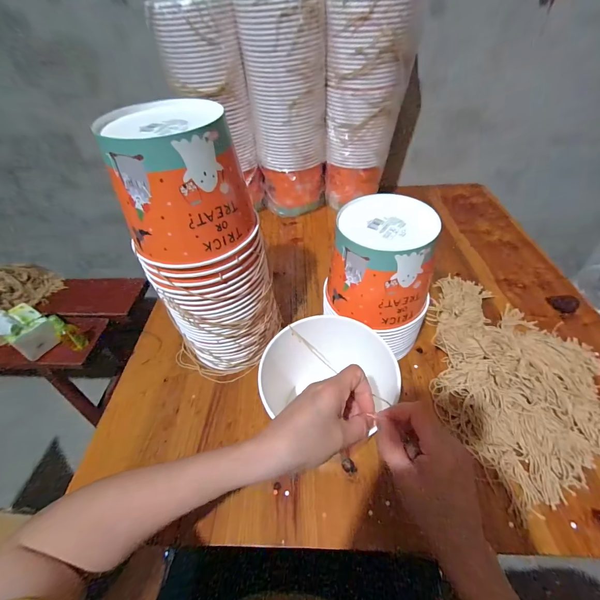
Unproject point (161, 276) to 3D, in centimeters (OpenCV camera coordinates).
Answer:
(-16.8, -2.8, 35.9)

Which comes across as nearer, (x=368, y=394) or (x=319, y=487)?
(x=368, y=394)

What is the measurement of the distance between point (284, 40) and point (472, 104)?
511 mm

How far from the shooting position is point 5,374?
1.199 metres

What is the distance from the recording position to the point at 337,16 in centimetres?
53.7

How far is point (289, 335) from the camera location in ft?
1.297

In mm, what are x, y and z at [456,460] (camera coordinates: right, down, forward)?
(208, 213, 395)

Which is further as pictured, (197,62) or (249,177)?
(249,177)

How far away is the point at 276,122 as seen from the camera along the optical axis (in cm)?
64.3

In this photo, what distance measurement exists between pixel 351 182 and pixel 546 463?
2.068 feet

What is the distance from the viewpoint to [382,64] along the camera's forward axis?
55.8 cm

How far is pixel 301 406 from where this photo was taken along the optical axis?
0.883 ft

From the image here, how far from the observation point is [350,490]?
0.382 meters

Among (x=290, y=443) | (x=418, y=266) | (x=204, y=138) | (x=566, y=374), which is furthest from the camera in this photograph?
(x=566, y=374)

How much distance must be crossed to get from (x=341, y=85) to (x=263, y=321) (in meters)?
0.513

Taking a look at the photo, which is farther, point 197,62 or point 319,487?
point 197,62

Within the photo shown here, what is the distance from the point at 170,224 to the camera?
1.025ft

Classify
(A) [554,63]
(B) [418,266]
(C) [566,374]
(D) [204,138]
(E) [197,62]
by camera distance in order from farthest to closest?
(A) [554,63], (E) [197,62], (C) [566,374], (B) [418,266], (D) [204,138]

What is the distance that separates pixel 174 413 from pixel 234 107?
24.42 inches

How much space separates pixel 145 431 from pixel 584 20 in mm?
1180

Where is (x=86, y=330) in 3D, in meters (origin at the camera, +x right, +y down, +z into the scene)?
(-0.575, 0.081, 0.797)

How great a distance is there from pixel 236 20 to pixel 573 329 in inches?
32.42

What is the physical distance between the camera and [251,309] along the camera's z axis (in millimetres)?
435
